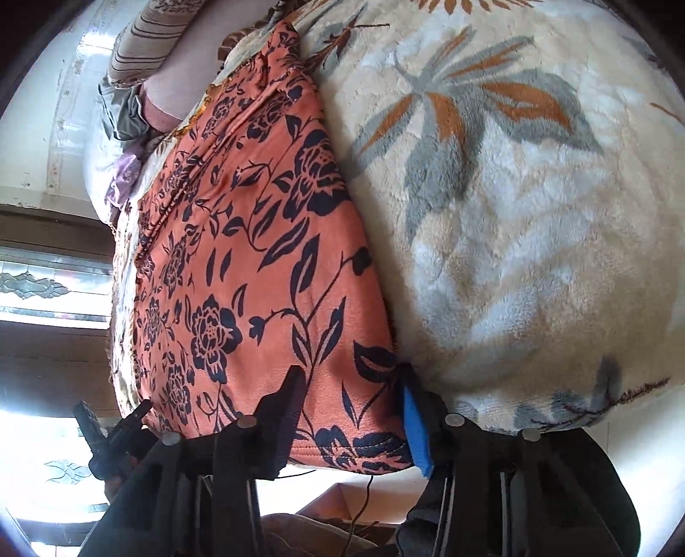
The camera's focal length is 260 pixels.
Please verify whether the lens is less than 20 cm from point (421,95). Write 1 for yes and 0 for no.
1
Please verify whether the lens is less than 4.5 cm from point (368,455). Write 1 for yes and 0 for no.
0
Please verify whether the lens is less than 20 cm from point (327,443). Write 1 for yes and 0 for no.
1
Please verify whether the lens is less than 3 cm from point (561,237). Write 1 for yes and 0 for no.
0
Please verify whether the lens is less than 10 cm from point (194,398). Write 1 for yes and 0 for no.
0
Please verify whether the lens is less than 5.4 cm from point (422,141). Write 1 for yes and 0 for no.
0
